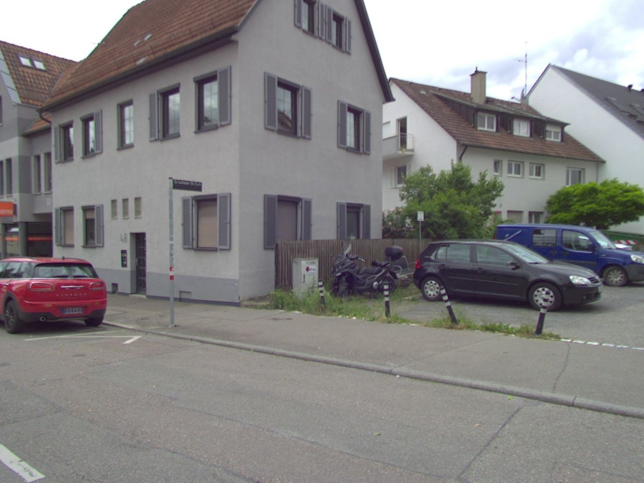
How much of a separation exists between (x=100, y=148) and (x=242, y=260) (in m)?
7.62

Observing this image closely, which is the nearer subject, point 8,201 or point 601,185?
point 8,201

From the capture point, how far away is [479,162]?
2618 cm

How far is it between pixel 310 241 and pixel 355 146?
17.8 ft

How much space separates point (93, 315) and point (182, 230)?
4199mm

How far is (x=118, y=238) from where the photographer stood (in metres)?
15.4

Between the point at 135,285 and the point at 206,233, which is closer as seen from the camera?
the point at 206,233

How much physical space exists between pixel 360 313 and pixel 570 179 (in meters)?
28.8

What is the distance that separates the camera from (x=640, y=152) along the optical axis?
2989 centimetres

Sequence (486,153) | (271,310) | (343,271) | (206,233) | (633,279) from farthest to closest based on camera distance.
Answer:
1. (486,153)
2. (633,279)
3. (206,233)
4. (343,271)
5. (271,310)

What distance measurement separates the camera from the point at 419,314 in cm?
995

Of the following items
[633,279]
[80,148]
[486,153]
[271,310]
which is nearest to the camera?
[271,310]

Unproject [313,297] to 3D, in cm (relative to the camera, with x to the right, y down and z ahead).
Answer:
(-20, 127, 1129)

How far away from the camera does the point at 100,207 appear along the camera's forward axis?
15957mm

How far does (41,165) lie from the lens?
2035 centimetres

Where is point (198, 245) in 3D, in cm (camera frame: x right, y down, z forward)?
(-337, 9, 1289)

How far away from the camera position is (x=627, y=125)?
1198 inches

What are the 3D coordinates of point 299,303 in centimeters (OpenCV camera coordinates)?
(-54, 140, 1111)

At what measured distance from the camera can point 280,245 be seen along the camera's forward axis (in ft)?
43.4

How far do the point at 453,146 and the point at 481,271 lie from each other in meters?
15.7

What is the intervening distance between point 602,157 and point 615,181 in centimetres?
577

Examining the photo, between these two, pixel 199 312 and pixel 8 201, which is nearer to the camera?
pixel 199 312

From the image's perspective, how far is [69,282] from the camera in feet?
29.5
